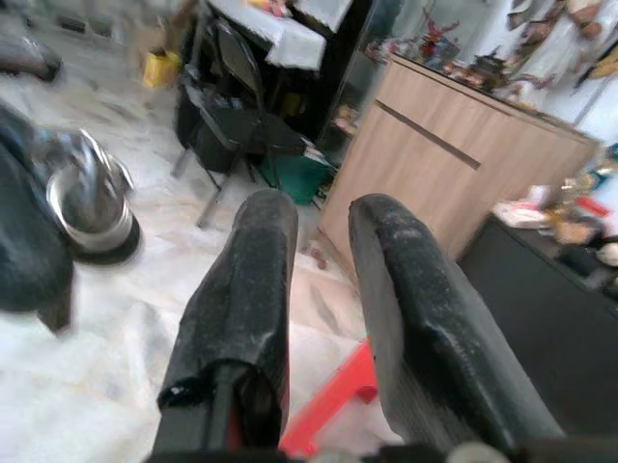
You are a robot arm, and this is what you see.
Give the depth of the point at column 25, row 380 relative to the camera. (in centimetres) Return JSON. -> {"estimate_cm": 86.1}
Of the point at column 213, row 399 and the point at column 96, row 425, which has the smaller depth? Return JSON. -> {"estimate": "point at column 213, row 399"}
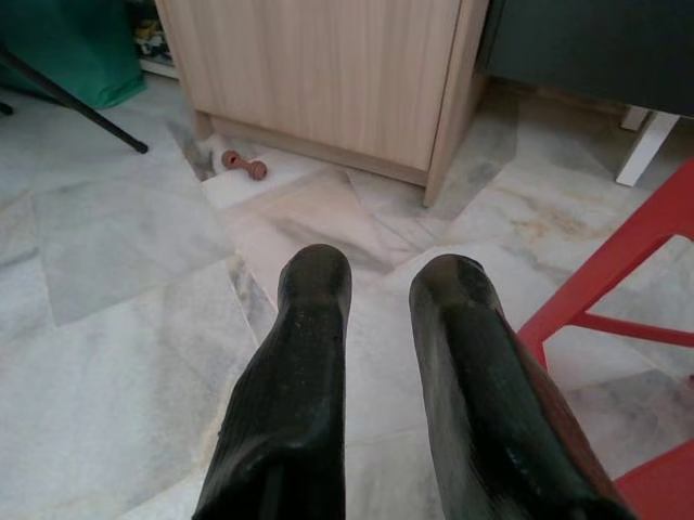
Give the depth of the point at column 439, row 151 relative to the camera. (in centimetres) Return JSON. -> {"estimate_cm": 77.3}
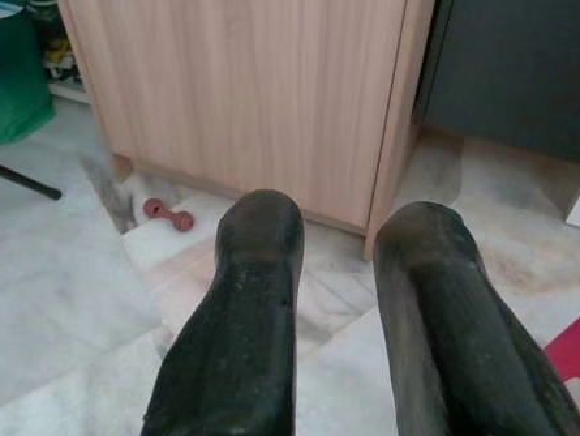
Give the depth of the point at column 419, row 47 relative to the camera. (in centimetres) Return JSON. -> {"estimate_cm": 75.6}
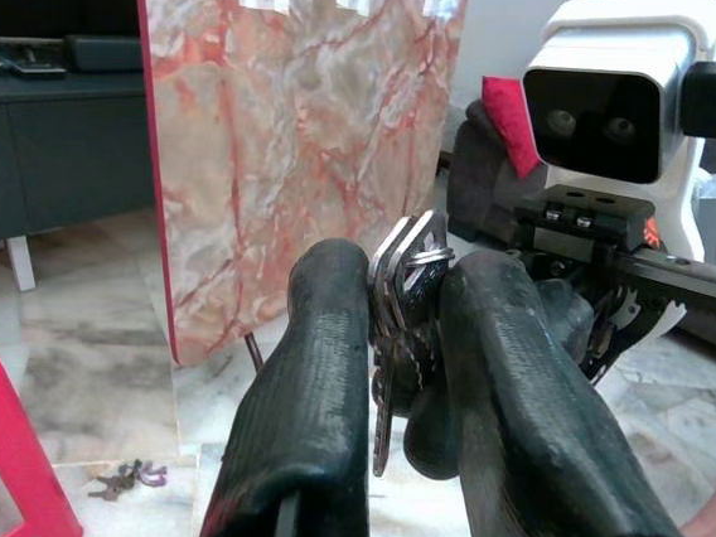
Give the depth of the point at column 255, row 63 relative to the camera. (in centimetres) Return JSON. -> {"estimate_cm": 81.1}
